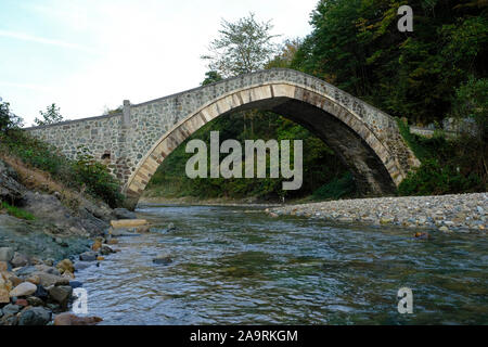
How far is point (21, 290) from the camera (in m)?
2.562
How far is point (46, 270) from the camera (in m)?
3.229
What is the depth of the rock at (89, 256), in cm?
428.9
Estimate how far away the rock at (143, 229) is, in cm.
735.5
